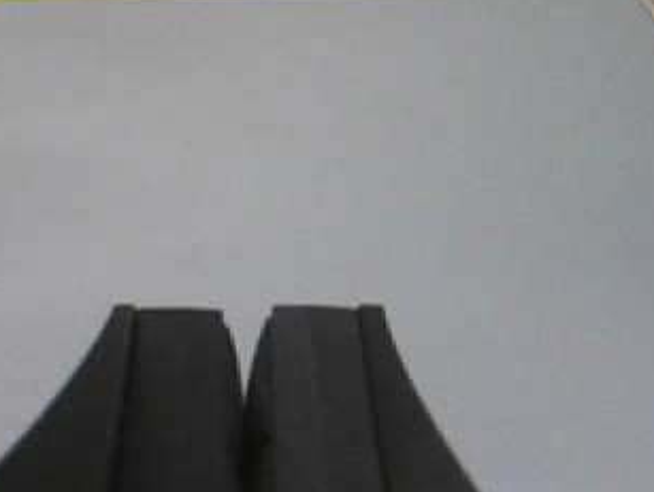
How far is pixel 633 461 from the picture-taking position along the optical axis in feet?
4.071

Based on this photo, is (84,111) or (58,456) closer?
(58,456)

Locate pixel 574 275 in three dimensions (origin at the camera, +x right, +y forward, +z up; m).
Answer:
(0.335, 1.484, -0.038)

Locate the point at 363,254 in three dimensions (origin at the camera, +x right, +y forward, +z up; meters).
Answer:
(0.051, 1.517, -0.011)

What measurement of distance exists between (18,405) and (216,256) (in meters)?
0.355

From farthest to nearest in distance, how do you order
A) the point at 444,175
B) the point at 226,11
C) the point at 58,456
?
1. the point at 226,11
2. the point at 444,175
3. the point at 58,456

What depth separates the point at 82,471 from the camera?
4.24 inches

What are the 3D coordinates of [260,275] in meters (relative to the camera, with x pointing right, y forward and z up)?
(-0.093, 1.485, -0.041)

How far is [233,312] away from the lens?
1.414m

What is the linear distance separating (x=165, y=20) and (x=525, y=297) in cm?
102.2

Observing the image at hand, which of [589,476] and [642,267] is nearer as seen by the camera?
[589,476]

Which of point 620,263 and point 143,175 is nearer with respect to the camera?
point 620,263

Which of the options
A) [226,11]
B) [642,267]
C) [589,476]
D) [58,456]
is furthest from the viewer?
[226,11]

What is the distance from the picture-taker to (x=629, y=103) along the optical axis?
182.6 centimetres

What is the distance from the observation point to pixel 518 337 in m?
1.390

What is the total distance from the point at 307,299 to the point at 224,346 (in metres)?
1.257

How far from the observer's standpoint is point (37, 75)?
6.332 ft

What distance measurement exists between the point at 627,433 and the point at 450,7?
109.4 cm

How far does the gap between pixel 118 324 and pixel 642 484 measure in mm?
1152

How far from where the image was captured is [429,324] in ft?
4.619

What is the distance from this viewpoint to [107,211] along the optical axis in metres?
1.599

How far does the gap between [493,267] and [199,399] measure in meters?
1.385

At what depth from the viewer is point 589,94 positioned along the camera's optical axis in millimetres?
1846
